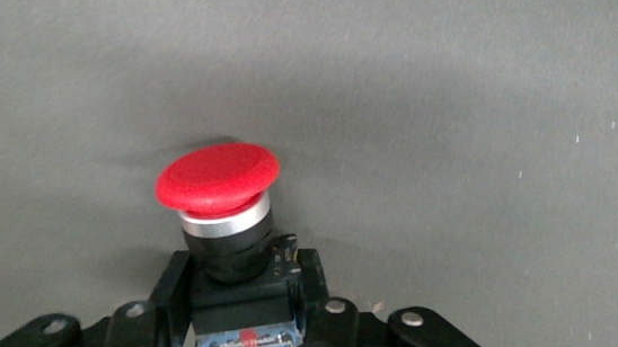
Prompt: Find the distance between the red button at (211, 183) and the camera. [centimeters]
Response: around 12.9 cm

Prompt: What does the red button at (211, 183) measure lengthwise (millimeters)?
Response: around 39 mm

